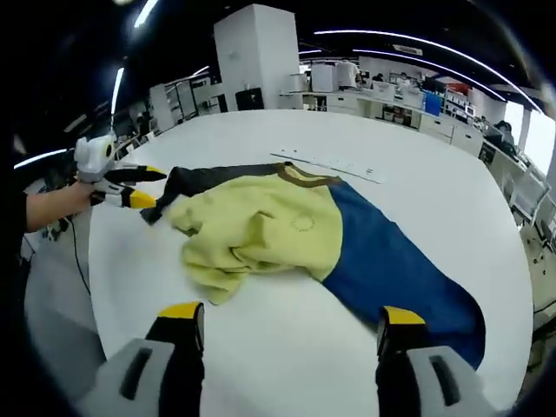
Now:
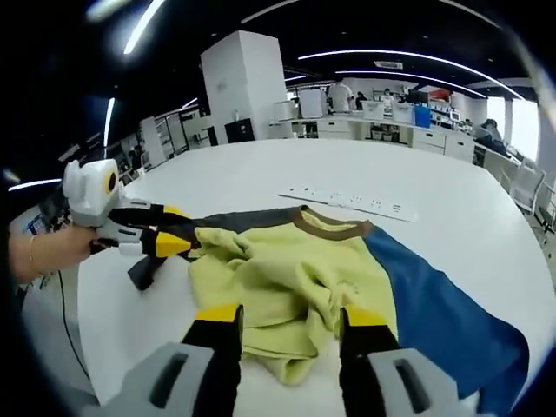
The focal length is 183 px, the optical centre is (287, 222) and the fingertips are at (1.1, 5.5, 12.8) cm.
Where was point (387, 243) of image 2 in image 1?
[348, 193]
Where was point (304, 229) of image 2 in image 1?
[284, 178]
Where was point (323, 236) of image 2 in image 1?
[297, 184]
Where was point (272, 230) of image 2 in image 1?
[258, 178]
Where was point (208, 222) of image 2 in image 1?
[211, 172]
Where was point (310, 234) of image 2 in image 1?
[287, 182]
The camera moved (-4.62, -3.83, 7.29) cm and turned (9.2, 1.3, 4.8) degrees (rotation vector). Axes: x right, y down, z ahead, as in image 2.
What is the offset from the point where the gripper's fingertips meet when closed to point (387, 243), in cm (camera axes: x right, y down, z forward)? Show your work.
Same point in image 1: (348, 193)
Lens distortion: too large to triangulate
Estimated depth ≈ 23.4 cm
Right of the camera ≈ 14.3 cm
Down from the camera ≈ 3.0 cm
From the fingertips = (right, down, depth) - fingertips = (14.3, 3.0, 23.4) - (1.1, 5.5, 12.8) = (13.2, -2.5, 10.6) cm
Is that point where the fingertips would close? no
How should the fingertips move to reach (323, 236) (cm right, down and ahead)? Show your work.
Same point in image 1: (297, 184)
Lens distortion: small
With the camera's turn undone = (297, 184) rotated by (-9.2, -1.3, -4.8) degrees = (291, 213)
Disparity in x = 291 - 323 = -32 px
Pixels from centre = 291 - 287 = 4 px
Depth = (focal length × move right - pixels from centre × move ahead) / disparity = (183 × (-4.62) - 4 × 7.29) / (-32) = (-845.46 - 29.16) / (-32) = -874.62 / (-32) = 27.3 cm
Right of the camera ≈ 5.5 cm
Down from the camera ≈ 2.2 cm
From the fingertips = (right, down, depth) - fingertips = (5.5, 2.2, 27.3) - (1.1, 5.5, 12.8) = (4.4, -3.3, 14.5) cm
Is that point where the fingertips would close? no
